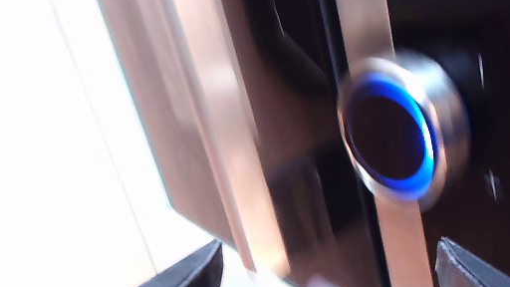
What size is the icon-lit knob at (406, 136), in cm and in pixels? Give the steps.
Actual span ≈ 5.0 cm
Edges: (392, 58), (418, 200)
Span in the image = sqrt((418 - 392)^2 + (200 - 58)^2) = 144 px
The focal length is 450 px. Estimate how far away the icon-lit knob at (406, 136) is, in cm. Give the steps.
Depth = focal length * actual span / span in the image = 450 * 5.0 / 144 = 15.6 cm
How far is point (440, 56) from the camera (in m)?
0.148
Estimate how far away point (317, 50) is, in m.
0.191
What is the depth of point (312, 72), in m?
0.198
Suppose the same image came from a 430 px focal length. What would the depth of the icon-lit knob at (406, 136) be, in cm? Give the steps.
Depth = focal length * actual span / span in the image = 430 * 5.0 / 144 = 14.9 cm
